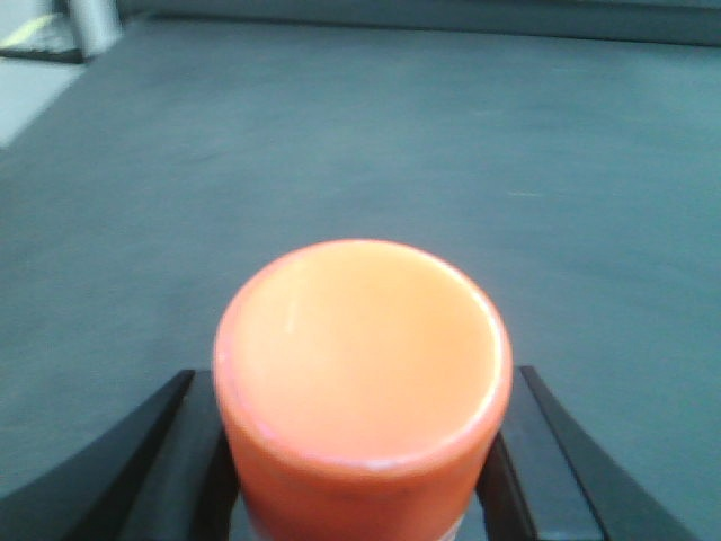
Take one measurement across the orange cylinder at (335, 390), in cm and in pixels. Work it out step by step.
Actual size ≈ 4.4 cm
Edge pixels: (216, 390), (509, 390)
Size in the image = 509 − 216 = 293 px
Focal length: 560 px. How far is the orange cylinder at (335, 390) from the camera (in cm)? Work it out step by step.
Depth = focal length × actual size ÷ size in the image = 560 × 4.4 ÷ 293 = 8.4 cm
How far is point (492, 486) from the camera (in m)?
0.089
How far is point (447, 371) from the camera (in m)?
0.085
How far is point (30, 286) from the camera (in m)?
0.355
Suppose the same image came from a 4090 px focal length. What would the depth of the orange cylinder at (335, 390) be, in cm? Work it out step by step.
Depth = focal length × actual size ÷ size in the image = 4090 × 4.4 ÷ 293 = 61.4 cm
